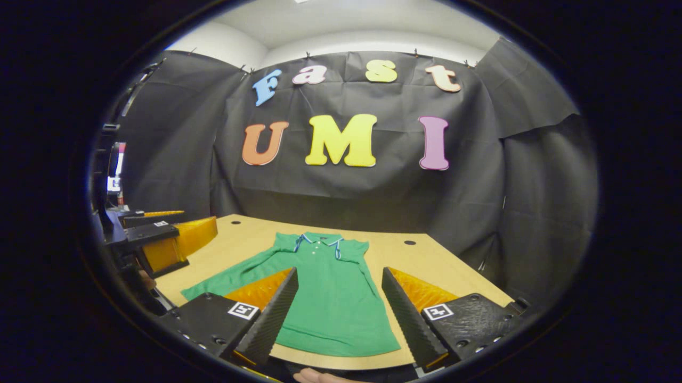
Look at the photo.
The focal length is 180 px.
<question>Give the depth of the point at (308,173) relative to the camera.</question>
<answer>The depth is 822 mm.</answer>
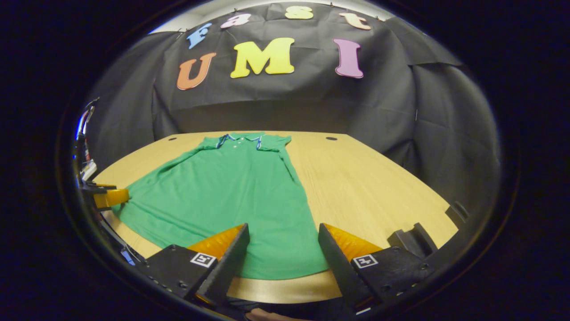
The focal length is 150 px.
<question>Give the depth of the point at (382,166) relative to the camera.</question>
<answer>The depth is 370 mm.</answer>
